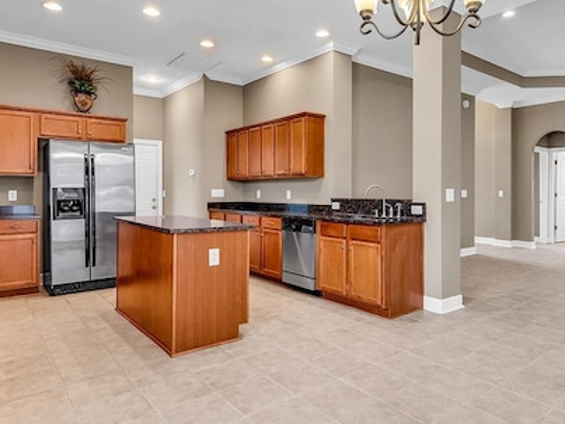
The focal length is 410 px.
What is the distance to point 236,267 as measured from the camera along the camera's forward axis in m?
3.34

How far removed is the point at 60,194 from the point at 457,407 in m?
4.57

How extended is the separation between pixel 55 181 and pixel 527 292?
5558 millimetres

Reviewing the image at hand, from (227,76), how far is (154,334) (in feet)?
15.6

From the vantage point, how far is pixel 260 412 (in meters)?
2.27

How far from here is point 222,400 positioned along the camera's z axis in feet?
7.90

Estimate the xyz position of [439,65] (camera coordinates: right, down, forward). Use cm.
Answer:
(152, -141, 386)

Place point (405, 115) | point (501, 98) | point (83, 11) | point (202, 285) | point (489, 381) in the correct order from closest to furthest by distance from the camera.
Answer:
point (489, 381)
point (202, 285)
point (83, 11)
point (405, 115)
point (501, 98)

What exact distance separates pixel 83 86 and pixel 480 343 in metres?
5.45

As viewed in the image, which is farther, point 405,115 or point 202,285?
point 405,115

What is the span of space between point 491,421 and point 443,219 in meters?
2.15

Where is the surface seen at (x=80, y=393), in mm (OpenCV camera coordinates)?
(-1181, 1068, 2562)

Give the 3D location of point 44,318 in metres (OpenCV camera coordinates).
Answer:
(-2.22, 0.99, 4.08)

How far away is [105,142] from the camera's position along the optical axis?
5.33 m

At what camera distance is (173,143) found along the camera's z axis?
7706mm

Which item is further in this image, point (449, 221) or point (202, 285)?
point (449, 221)

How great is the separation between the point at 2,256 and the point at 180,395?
3368 mm

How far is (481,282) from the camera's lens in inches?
204

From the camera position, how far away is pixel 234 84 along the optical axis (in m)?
7.02

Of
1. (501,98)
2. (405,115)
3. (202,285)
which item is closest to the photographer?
(202,285)

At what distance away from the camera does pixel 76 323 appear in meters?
3.89

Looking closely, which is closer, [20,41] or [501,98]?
[20,41]

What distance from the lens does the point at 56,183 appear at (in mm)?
4875
